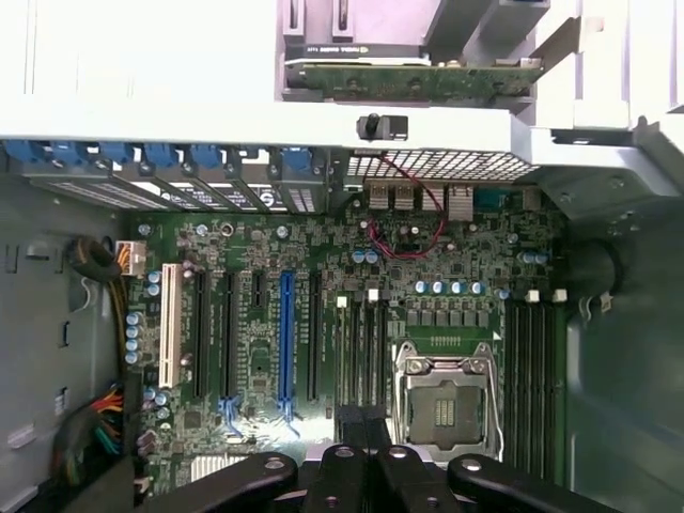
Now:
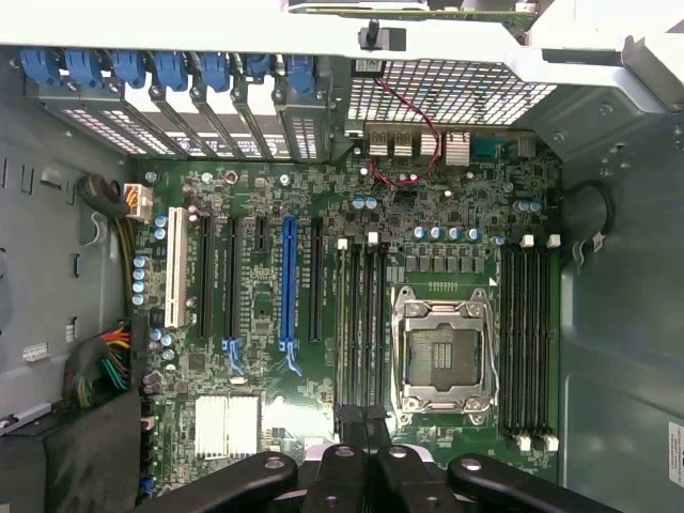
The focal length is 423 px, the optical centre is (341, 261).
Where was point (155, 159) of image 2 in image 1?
[148, 211]
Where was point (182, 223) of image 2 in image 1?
[176, 280]
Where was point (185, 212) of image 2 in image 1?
[179, 267]
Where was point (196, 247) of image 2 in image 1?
[191, 302]
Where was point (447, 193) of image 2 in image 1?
[450, 246]
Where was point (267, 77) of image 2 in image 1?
[262, 151]
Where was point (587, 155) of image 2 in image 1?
[595, 217]
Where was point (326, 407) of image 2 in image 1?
hidden
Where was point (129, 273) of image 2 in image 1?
[122, 331]
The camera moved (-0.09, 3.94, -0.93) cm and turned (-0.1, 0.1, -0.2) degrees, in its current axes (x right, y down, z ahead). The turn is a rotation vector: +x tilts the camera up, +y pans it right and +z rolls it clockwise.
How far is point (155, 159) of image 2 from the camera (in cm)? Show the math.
In image 1: (148, 211)
Lens distortion: small
Without the rotation = (148, 211) rotated by (0.1, -0.1, 0.2) degrees = (147, 210)
Shift in y = 210 − 159 = 51 px
Pixels from centre = 210 − 261 = -51 px
Depth = (focal length × move down − pixels from centre × move ahead) / shift = (423 × 3.94 − (-51) × (-0.93)) / 51 = (1666.62 − 47.43) / 51 = 1619.19 / 51 = 31.7 cm
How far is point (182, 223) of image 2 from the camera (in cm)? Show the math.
In image 1: (176, 280)
Lens distortion: small
Without the rotation = (176, 280) rotated by (0.1, -0.1, 0.2) degrees = (175, 279)
Shift in y = 279 − 223 = 56 px
Pixels from centre = 279 − 261 = 18 px
Depth = (focal length × move down − pixels from centre × move ahead) / shift = (423 × 3.94 − 18 × (-0.93)) / 56 = (1666.62 − (-16.74)) / 56 = 1683.36 / 56 = 30.1 cm
